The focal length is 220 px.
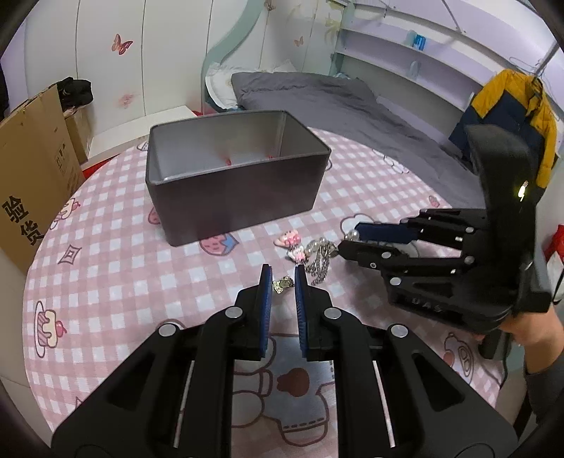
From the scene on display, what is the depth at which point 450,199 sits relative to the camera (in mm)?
651

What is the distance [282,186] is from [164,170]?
0.433 ft

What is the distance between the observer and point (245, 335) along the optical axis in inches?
2.77

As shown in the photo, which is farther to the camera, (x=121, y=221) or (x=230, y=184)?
(x=121, y=221)

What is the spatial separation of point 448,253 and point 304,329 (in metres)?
0.23

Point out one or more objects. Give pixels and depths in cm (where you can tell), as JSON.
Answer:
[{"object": "chain", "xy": [319, 264]}, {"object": "cardboard carton", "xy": [32, 169]}, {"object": "box", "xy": [240, 197], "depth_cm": 15.8}, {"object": "pink checked cloth", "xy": [106, 282], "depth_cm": 12.6}, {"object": "small gold charm", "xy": [284, 284], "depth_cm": 14.6}, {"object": "grey bed", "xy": [335, 106], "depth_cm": 104.2}]

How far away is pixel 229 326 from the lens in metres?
0.07

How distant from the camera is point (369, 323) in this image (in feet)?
0.47

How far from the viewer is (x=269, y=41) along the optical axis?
1.12m

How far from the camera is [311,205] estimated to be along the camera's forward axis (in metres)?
0.21

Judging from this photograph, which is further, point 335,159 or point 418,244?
point 335,159

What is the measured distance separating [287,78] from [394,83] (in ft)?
2.79

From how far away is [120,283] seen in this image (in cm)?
12.9

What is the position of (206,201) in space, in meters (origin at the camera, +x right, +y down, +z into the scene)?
(-0.054, -0.011, 0.146)

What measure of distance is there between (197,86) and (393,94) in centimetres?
139.9

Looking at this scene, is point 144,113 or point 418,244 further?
point 144,113

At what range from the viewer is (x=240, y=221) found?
0.586ft

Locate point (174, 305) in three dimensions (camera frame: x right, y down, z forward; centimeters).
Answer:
(-7.6, 6.2, 13.0)
